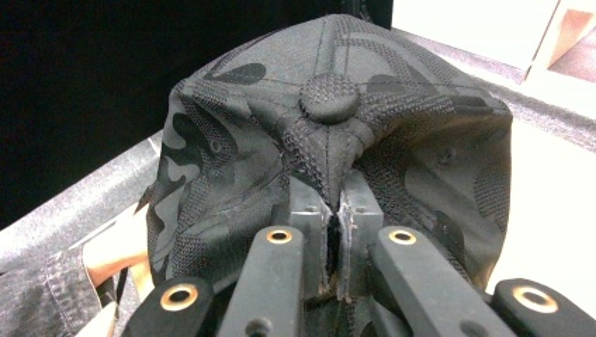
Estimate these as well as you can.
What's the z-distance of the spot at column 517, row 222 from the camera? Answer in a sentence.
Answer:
It's roughly 1.3ft from the lens.
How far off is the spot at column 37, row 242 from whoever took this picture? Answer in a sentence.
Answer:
The camera is 4.5ft from the spot at column 37, row 242.
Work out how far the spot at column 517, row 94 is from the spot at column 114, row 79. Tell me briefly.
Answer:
Best guess: 5.5ft.
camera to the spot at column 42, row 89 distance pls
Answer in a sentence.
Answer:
It's roughly 3.5ft from the lens.
